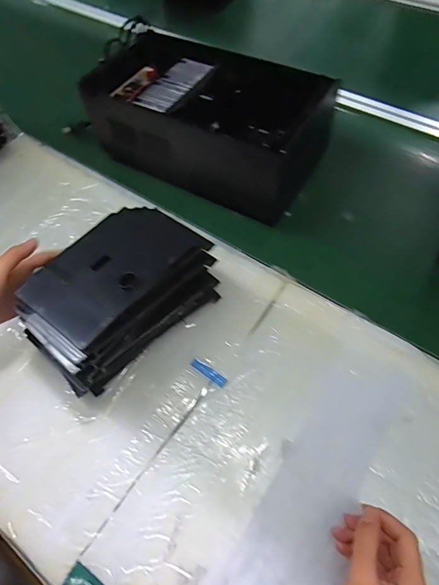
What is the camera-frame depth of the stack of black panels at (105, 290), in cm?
43.7
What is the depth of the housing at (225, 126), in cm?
59.5
